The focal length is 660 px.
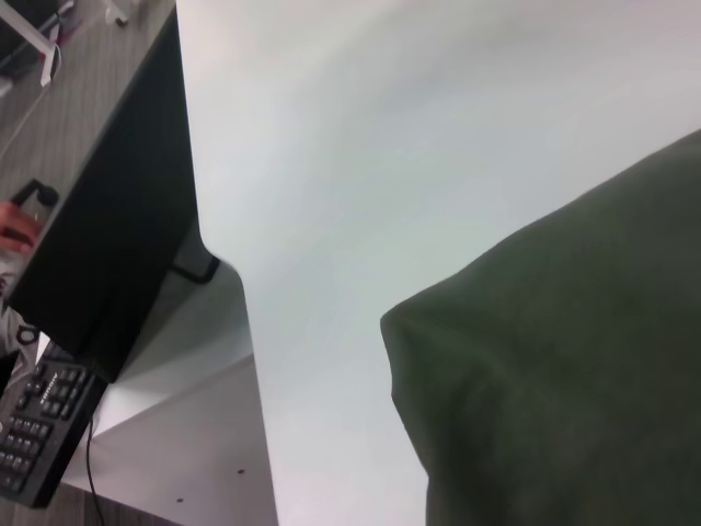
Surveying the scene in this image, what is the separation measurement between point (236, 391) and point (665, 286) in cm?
54.0

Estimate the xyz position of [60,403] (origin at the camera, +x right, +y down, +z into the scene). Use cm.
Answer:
(-31.2, 14.5, 70.7)

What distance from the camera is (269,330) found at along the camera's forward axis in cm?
32.2

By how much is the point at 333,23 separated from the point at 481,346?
0.983ft

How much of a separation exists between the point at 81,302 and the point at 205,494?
0.320 metres

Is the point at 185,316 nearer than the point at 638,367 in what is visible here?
No

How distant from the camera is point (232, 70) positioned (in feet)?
1.608

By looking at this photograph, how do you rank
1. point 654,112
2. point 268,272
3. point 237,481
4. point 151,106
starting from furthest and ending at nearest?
point 237,481, point 151,106, point 268,272, point 654,112

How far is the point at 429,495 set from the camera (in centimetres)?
20.8

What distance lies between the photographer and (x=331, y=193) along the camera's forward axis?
35.4 cm

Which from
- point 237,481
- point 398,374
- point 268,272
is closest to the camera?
point 398,374

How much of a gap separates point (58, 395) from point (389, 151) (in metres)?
0.538

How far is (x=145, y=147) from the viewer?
0.657 meters

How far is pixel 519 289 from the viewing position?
0.222 metres

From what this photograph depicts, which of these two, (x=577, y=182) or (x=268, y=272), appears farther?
(x=268, y=272)

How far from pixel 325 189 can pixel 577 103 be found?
13.4 cm

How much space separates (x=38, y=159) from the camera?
112.07 inches

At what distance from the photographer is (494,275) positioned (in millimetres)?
230

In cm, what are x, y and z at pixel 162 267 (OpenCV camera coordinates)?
(-21.4, 0.2, 73.4)

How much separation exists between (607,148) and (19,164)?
313.4cm

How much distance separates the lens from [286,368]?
30.2cm

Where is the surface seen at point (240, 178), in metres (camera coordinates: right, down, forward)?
(-0.072, -0.054, 0.408)

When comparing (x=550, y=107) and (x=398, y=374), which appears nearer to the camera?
(x=398, y=374)
